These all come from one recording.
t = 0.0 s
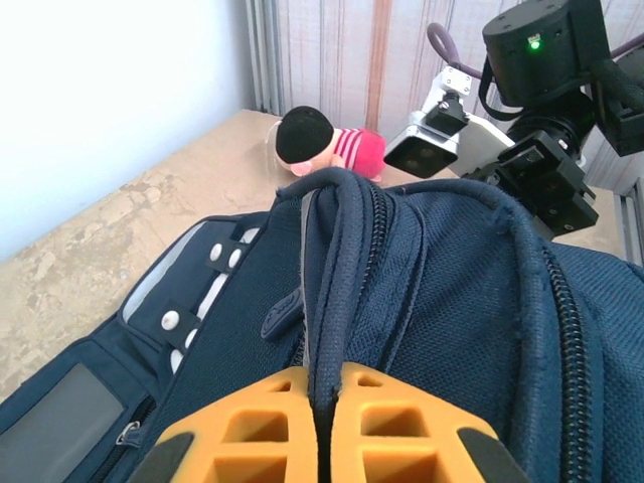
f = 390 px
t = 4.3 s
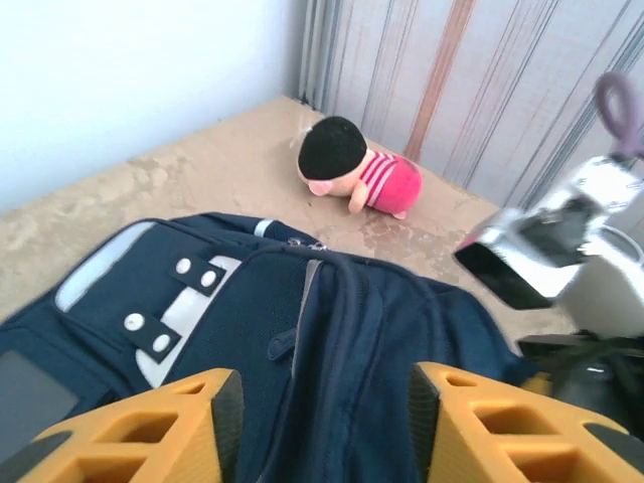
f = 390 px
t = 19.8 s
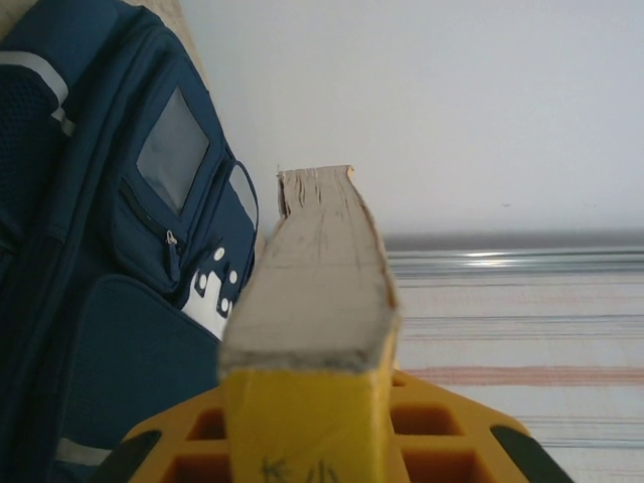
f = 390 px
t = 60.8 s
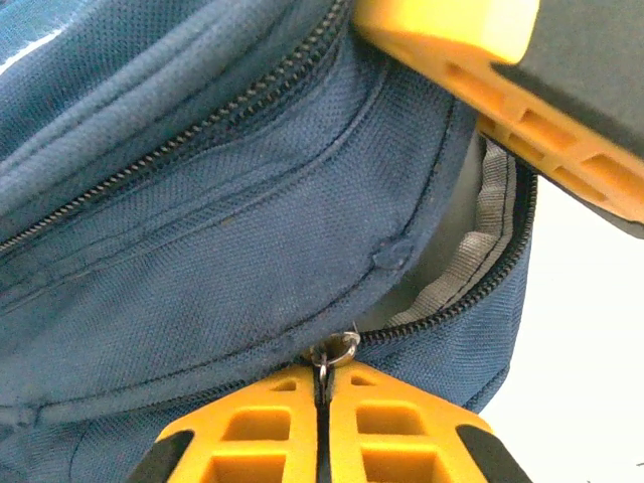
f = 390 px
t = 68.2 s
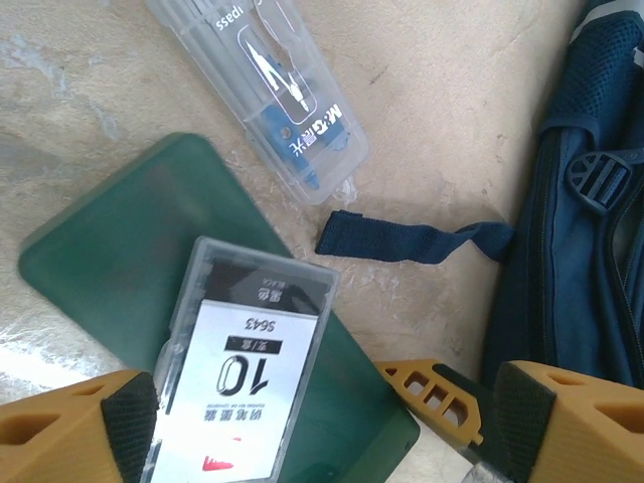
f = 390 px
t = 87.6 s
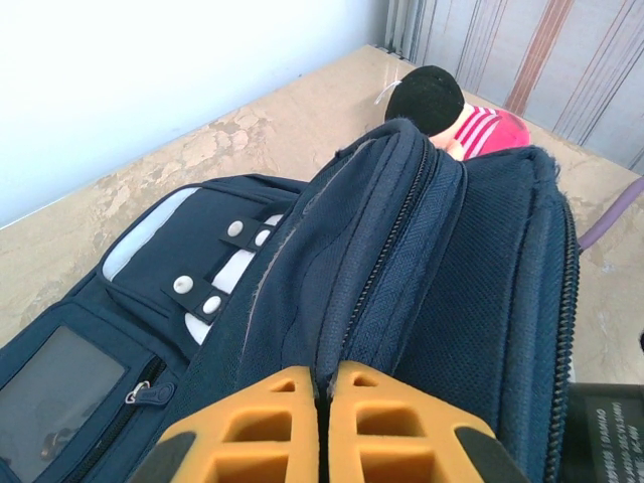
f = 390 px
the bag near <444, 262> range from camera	11.1 cm
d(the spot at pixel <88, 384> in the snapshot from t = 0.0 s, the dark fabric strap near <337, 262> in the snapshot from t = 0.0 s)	32.5 cm
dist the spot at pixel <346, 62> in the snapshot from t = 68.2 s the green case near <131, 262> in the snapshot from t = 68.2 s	12.6 cm
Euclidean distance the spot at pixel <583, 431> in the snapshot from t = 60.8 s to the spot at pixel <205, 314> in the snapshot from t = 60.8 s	26.2 cm
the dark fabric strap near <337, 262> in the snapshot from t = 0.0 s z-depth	8.8 cm
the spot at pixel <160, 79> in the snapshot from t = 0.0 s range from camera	68.6 cm
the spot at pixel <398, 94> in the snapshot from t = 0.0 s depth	75.4 cm
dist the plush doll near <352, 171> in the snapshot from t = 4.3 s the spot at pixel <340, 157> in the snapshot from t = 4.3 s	2.5 cm
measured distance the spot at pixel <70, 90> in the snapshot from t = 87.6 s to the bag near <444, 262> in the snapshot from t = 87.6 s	52.3 cm
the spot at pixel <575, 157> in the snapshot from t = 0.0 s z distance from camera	27.1 cm
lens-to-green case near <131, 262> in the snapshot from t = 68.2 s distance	12.6 cm
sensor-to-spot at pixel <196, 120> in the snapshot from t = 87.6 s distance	61.2 cm
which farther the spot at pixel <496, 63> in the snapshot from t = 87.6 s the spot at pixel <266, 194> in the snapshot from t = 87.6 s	the spot at pixel <496, 63> in the snapshot from t = 87.6 s
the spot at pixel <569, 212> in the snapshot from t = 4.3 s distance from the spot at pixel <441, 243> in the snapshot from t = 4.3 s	39.5 cm
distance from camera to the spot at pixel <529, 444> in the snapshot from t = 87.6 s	7.8 cm
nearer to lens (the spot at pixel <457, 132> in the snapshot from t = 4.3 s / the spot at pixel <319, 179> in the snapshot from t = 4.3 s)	the spot at pixel <319, 179> in the snapshot from t = 4.3 s
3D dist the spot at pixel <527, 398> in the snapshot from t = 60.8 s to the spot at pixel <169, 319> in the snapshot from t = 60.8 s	23.6 cm
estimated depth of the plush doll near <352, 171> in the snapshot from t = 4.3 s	53.4 cm
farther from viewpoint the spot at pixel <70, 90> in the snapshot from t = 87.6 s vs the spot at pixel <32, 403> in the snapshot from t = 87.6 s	the spot at pixel <70, 90> in the snapshot from t = 87.6 s
